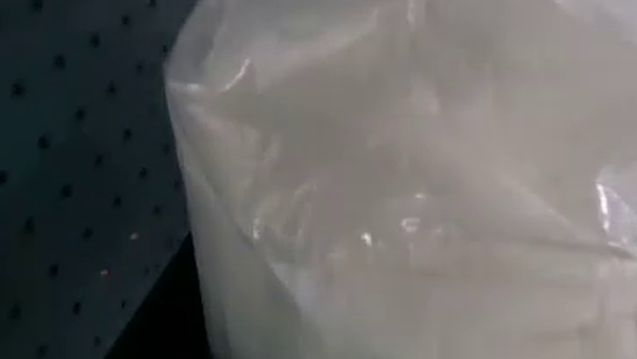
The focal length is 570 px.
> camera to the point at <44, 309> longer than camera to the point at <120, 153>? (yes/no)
no
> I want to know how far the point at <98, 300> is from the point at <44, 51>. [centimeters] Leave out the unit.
12
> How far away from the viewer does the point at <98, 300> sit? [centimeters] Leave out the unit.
29
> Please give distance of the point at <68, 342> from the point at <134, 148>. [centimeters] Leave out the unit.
10
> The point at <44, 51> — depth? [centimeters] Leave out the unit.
26
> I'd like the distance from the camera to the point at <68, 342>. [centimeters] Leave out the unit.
28
